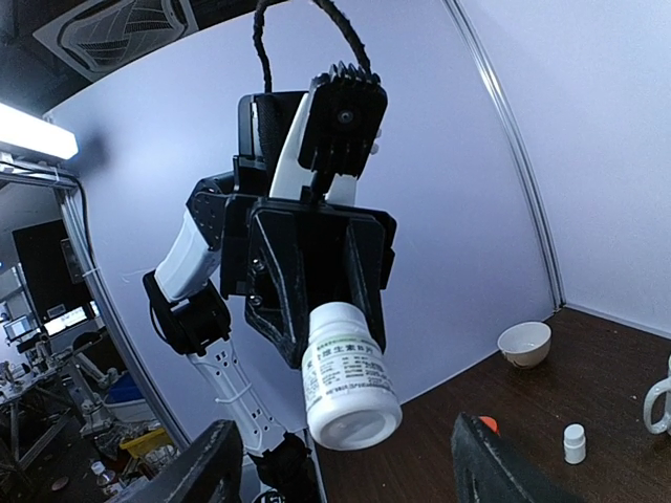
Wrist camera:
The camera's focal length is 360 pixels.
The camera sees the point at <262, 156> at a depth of 26.3 centimetres.
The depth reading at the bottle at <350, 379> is 10.2 centimetres.
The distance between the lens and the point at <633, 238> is 54.3 centimetres.
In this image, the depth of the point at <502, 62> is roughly 70.8 centimetres.
